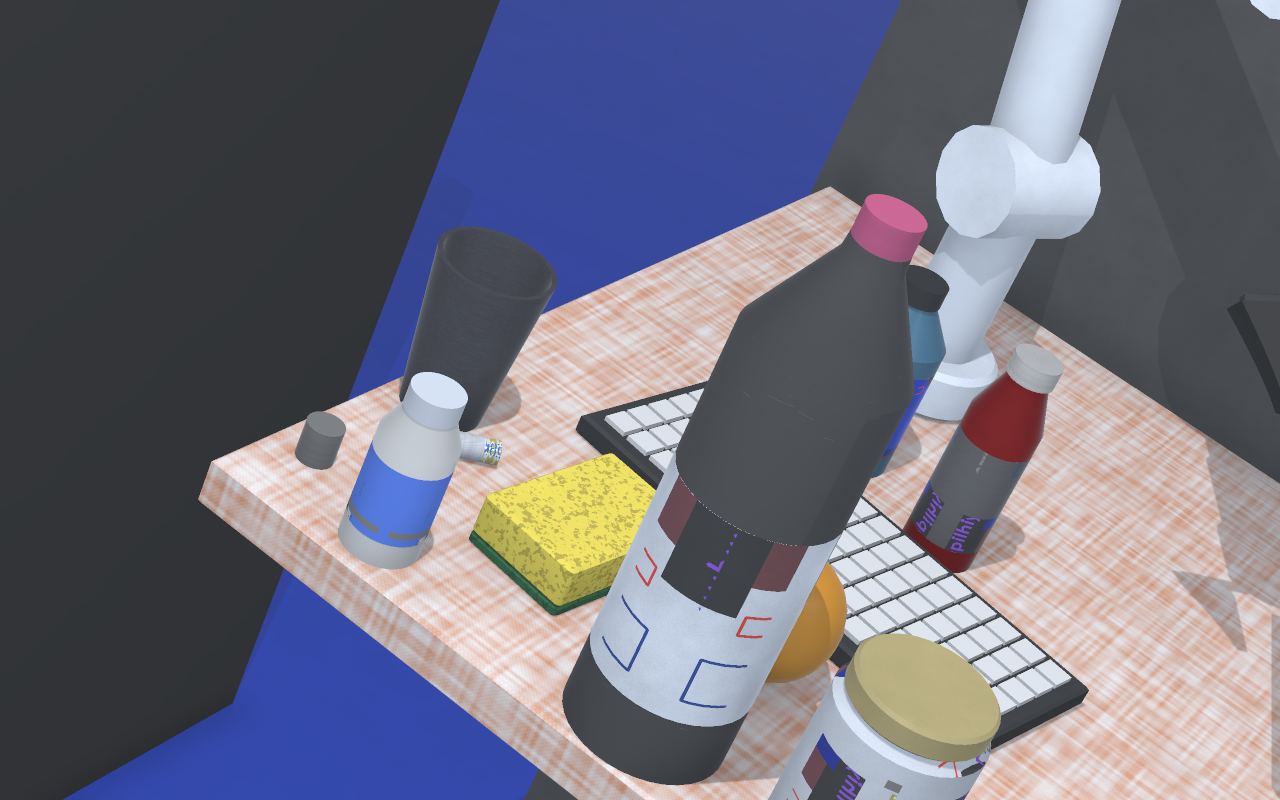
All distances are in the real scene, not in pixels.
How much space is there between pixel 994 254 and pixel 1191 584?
24.1cm

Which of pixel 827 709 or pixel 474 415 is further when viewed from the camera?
pixel 474 415

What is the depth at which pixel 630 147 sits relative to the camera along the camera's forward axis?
12.074 ft

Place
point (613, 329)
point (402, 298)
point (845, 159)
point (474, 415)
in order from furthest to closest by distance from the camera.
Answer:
point (402, 298), point (845, 159), point (613, 329), point (474, 415)

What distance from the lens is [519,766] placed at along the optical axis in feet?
8.126

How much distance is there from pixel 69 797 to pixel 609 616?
113.1cm

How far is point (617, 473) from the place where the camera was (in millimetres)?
1395

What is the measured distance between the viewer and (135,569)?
207.3 cm

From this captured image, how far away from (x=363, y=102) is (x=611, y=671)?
2.665 ft

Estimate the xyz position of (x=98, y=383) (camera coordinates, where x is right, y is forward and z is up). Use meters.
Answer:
(-0.395, 1.852, 0.012)

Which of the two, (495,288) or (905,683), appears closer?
(905,683)

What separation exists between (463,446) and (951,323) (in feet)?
1.240

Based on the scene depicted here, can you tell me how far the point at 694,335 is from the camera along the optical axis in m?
1.620

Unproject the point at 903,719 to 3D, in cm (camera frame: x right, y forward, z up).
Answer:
(12.1, 116.4, -14.6)

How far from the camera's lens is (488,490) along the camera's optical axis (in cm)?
139.4

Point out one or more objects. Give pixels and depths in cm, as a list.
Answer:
- cylinder (320, 440): 134.1 cm
- jar (895, 727): 116.5 cm

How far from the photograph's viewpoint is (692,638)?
47.08 inches

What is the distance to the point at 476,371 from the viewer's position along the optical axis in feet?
4.588
